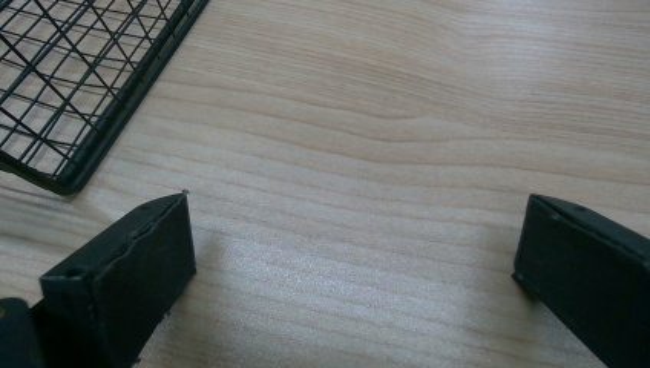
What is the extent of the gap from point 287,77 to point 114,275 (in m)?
0.09

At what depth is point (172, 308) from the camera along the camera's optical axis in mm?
90

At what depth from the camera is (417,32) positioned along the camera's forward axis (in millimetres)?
139

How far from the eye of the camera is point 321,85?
12.6 centimetres

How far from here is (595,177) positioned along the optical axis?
108 mm

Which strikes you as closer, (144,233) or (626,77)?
(144,233)

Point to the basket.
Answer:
(69, 92)

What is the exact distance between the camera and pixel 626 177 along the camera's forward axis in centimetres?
10.8

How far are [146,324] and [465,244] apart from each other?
84 mm

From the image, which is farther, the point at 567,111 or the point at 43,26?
the point at 43,26

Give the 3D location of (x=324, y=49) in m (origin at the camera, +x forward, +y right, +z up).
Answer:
(0.134, 0.000, 0.054)

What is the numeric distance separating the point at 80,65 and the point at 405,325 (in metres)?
0.15

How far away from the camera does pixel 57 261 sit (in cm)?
9.7

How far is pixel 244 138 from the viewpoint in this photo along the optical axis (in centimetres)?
11.5

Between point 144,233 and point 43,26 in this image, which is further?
point 43,26

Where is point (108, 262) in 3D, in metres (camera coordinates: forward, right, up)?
(0.056, -0.036, -0.013)

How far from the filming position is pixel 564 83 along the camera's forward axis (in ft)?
0.41

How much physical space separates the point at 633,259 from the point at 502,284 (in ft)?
0.13
